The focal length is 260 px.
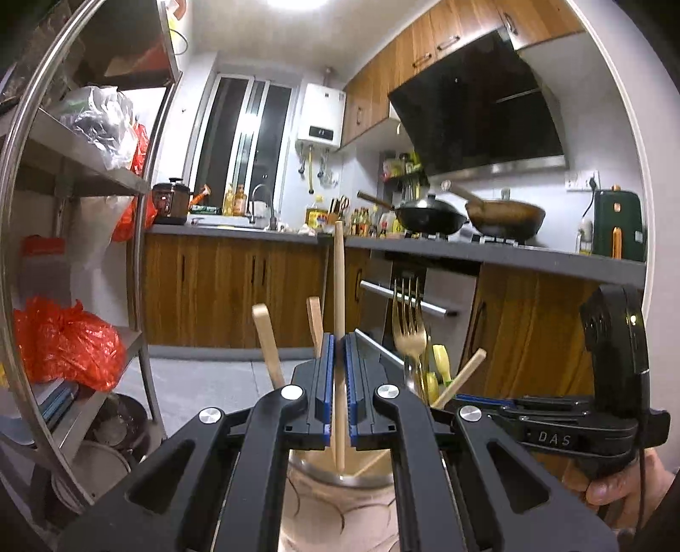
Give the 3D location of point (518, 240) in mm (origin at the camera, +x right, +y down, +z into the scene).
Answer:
(640, -135, 757)

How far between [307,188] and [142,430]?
191.4cm

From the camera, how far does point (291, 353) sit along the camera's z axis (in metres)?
1.573

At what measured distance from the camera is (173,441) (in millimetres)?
49

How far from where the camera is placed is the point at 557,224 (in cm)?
77.6

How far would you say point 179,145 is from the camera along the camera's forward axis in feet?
4.763

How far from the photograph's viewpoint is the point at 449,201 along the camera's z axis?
136.5 centimetres

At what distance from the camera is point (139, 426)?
53.9 cm

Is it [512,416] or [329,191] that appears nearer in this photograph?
[512,416]

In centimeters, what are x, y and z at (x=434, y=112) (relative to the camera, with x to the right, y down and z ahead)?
(50.4, -85.5, 107.9)

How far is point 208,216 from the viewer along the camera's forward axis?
5.689 feet

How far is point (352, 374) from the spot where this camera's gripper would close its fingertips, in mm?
39

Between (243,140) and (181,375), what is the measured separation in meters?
1.814

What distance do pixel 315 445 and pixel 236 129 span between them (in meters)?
2.335

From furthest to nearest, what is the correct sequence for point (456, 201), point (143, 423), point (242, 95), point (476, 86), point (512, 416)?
point (242, 95) > point (456, 201) > point (476, 86) > point (143, 423) > point (512, 416)

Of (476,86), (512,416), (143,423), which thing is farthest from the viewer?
(476,86)

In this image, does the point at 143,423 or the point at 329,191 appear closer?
the point at 143,423

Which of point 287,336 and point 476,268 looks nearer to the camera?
point 476,268

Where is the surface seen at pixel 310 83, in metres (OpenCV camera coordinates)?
(-0.220, -1.599, 1.706)

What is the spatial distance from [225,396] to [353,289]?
811 mm

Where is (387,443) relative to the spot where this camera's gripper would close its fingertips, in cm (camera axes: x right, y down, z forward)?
(1.5, 1.2, -6.7)

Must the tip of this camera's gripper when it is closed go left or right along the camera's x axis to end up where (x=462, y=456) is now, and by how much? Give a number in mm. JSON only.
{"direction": "right", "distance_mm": 35}

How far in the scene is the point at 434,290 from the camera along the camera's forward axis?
73.9 cm

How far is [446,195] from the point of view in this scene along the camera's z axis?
1388 mm

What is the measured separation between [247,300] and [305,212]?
896mm

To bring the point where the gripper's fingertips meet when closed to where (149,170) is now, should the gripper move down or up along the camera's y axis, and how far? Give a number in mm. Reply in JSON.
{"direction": "up", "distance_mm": 339}

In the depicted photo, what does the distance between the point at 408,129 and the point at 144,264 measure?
167.1 cm
